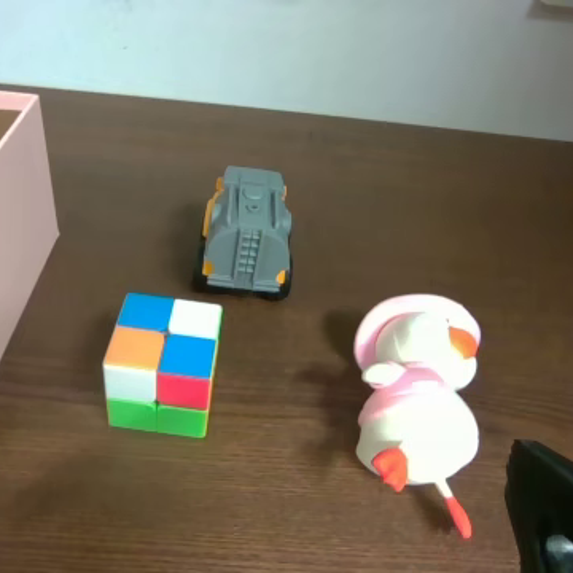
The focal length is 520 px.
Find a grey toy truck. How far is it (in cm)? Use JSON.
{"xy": [245, 263], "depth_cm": 30.7}
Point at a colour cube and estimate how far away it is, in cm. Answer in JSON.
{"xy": [164, 341], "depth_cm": 24.6}
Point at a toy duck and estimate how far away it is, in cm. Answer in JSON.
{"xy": [419, 335], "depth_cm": 27.3}
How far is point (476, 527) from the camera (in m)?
0.244
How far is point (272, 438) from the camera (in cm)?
26.9
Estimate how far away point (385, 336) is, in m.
0.286
